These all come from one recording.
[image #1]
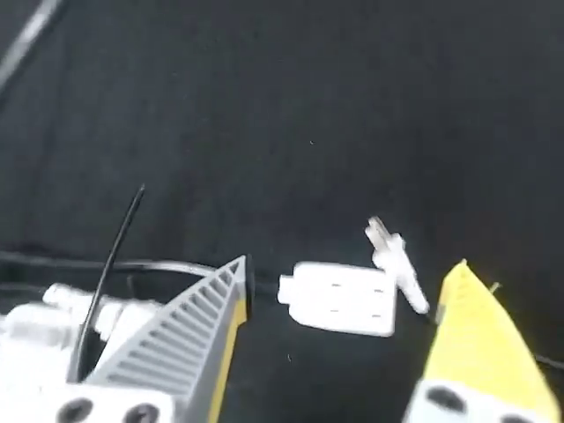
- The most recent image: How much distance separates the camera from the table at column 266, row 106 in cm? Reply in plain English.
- By my estimate, the table at column 266, row 106 is 22.6 cm from the camera.
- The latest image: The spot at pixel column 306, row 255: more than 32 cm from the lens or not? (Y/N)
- N
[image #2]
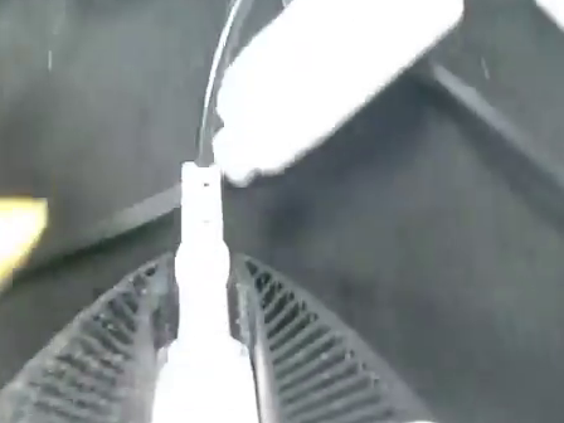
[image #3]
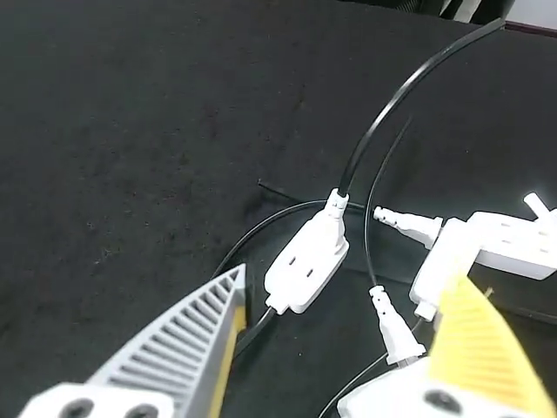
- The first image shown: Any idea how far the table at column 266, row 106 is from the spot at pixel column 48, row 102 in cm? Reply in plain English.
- The distance of the table at column 266, row 106 from the spot at pixel column 48, row 102 is about 11.4 cm.
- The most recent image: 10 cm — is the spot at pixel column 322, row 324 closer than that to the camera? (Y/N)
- N
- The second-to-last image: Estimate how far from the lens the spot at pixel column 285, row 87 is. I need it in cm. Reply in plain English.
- The spot at pixel column 285, row 87 sits 11.8 cm from the camera.
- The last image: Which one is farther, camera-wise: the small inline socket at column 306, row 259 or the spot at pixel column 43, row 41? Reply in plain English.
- Given the small inline socket at column 306, row 259 and the spot at pixel column 43, row 41, the farther one from the lens is the spot at pixel column 43, row 41.
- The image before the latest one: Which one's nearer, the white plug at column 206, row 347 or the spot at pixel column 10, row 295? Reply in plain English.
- When the white plug at column 206, row 347 and the spot at pixel column 10, row 295 are compared by distance to the camera, the closer is the white plug at column 206, row 347.
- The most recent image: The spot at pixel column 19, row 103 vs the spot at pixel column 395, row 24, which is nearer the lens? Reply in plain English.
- Comparing how far the spot at pixel column 19, row 103 and the spot at pixel column 395, row 24 are from the camera, the nearer is the spot at pixel column 19, row 103.
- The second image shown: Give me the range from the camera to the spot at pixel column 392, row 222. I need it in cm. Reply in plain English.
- From where the picture was taken, the spot at pixel column 392, row 222 is about 14.5 cm away.
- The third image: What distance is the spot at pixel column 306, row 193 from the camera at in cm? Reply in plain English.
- Looking through the camera, the spot at pixel column 306, row 193 is about 27.2 cm away.
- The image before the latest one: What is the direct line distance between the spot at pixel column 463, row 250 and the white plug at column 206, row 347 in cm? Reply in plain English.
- The spot at pixel column 463, row 250 and the white plug at column 206, row 347 sit about 6.9 cm from each other.
